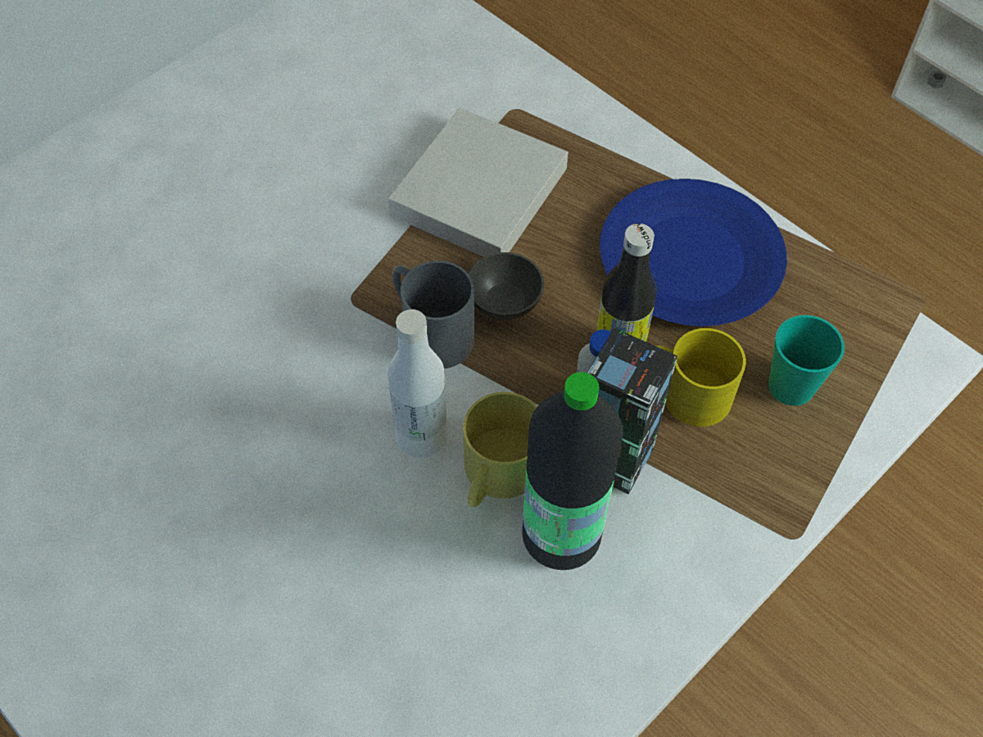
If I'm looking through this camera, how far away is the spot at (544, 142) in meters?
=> 1.55 metres
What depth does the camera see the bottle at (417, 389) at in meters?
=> 1.21 metres
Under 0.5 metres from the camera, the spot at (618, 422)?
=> no
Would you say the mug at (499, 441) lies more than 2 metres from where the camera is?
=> no
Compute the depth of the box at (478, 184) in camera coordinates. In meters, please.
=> 1.51 metres
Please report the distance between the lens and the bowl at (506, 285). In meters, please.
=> 1.46 metres
